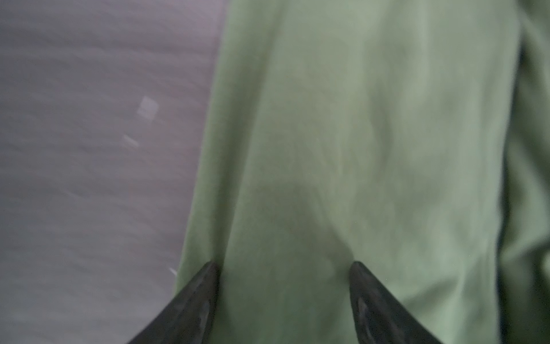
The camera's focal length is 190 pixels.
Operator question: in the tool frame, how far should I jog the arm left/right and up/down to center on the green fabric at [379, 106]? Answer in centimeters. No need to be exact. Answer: 5 centimeters to the right, then 7 centimeters up.
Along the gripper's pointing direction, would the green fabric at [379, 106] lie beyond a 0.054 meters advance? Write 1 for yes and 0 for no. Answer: 0
